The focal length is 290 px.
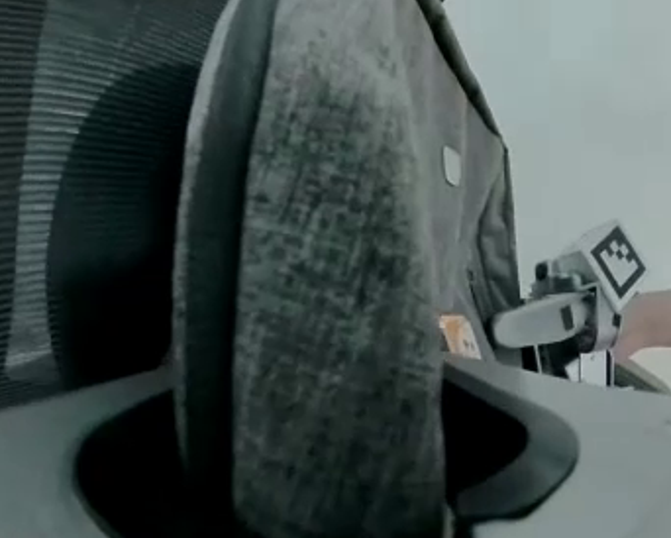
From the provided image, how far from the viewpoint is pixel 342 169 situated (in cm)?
7.3

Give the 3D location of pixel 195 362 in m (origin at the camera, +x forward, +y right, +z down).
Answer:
(0.074, -0.037, 0.026)

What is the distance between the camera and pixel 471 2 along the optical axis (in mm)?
449

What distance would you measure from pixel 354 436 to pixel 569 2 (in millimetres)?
816

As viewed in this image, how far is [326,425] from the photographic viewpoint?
0.073 meters

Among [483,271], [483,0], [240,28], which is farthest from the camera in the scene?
[483,0]

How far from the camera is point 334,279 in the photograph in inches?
2.90

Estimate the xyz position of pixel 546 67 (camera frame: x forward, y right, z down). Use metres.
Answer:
(0.442, 0.440, -0.392)

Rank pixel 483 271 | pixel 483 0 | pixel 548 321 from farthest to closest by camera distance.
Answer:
pixel 483 0 > pixel 483 271 > pixel 548 321

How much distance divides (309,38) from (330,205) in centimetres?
5.1

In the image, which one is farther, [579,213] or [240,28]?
[579,213]

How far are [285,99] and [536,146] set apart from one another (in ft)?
2.093

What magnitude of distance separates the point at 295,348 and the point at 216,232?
0.117 ft

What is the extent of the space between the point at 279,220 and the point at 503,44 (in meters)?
0.697

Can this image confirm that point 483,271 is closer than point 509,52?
Yes

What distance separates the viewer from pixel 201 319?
0.074 metres

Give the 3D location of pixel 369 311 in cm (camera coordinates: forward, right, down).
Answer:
(7.5, 0.9, 1.1)

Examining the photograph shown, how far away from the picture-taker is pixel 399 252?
7.6cm

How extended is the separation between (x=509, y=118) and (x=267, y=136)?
2.086 ft

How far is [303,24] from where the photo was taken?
0.228 ft

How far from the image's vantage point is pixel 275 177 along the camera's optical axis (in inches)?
2.79

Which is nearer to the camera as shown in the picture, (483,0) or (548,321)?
(548,321)

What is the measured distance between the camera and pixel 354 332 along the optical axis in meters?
0.074
